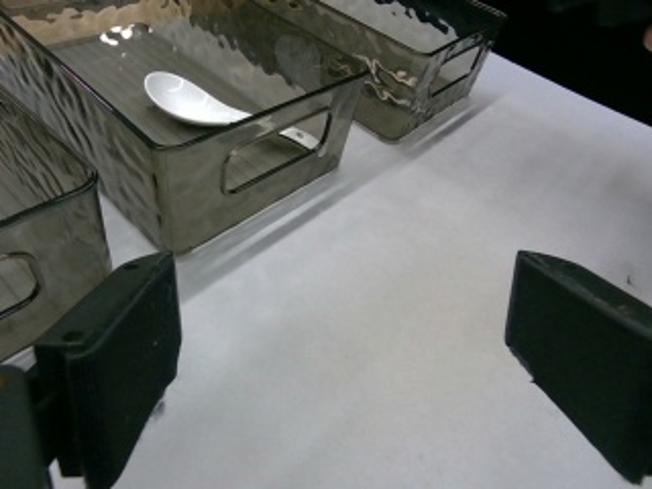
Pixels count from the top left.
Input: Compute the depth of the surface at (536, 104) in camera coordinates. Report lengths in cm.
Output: 47.4 cm
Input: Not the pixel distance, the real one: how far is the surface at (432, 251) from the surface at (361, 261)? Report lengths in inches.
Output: 2.0 in
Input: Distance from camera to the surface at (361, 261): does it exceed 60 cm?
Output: no
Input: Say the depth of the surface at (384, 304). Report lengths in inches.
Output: 10.0 in
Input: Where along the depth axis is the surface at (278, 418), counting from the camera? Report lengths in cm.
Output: 19.8 cm
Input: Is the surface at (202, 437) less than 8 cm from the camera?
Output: no
